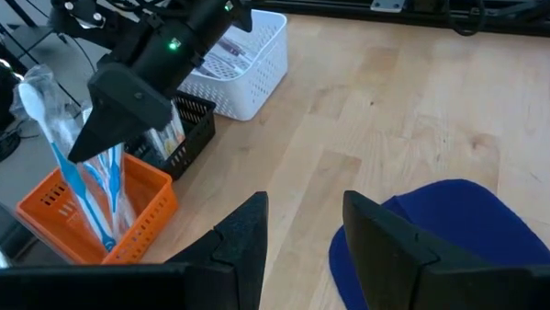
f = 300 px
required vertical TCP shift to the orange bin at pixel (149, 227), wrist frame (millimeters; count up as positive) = -131
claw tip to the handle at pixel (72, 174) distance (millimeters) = 305
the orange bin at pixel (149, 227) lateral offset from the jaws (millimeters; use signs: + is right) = -146
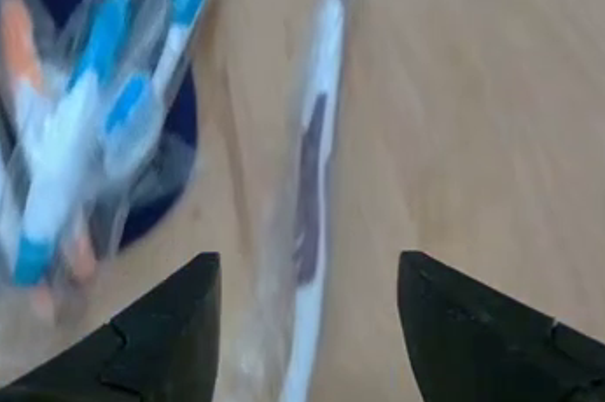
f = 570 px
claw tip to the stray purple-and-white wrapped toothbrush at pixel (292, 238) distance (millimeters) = 54
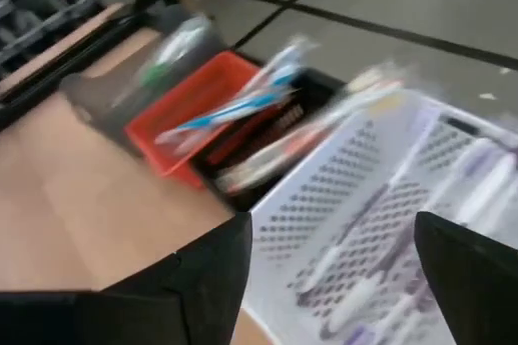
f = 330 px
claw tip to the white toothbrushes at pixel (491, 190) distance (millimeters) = 149
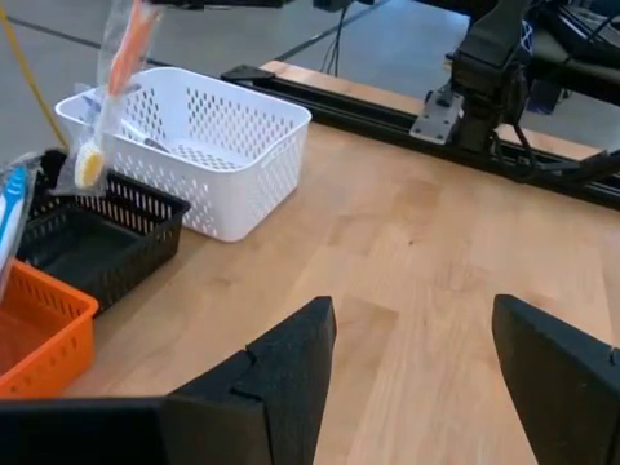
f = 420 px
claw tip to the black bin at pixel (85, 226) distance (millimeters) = 383
